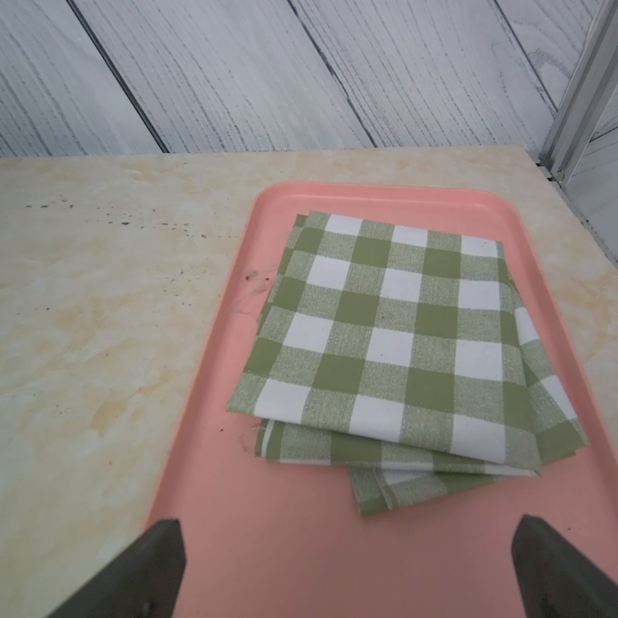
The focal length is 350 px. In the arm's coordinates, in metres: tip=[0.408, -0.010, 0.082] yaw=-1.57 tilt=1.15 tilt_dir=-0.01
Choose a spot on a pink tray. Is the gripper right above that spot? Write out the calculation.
Pink tray: at (284, 552)
Spot straight below the gripper: (349, 560)
Error right in the image: about -0.028 m
Error up in the image: about 0.003 m
Image right, in the arm's axes = (cos(yaw), sin(yaw)) = (cos(-1.57), sin(-1.57)) = (0.001, -1.000)
Image up, in the arm's axes = (-sin(yaw), cos(yaw)) = (1.000, 0.001)
Move = error right * image right + error up * image up = -0.028 * (0.001, -1.000) + 0.003 * (1.000, 0.001) = (0.003, 0.028) m
Target = tip + move = (0.408, -0.010) + (0.003, 0.028) = (0.411, 0.018) m
Distance to move = sqrt(0.003^2 + 0.028^2) = 0.028 m
Lined up (within 0.02 m)? 0.028 >= 0.02, so no
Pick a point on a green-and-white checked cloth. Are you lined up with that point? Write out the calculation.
Green-and-white checked cloth: at (394, 353)
Spot straight below the gripper: (349, 560)
Error right in the image: about 0.023 m
Error up in the image: about 0.089 m
Image right, in the arm's axes = (cos(yaw), sin(yaw)) = (cos(-1.57), sin(-1.57)) = (0.001, -1.000)
Image up, in the arm's axes = (-sin(yaw), cos(yaw)) = (1.000, 0.001)
Move = error right * image right + error up * image up = 0.023 * (0.001, -1.000) + 0.089 * (1.000, 0.001) = (0.089, -0.023) m
Target = tip + move = (0.408, -0.010) + (0.089, -0.023) = (0.497, -0.033) m
Distance to move = sqrt(0.089^2 + (-0.023)^2) = 0.092 m
Lined up (within 0.02 m)? 0.092 >= 0.02, so no
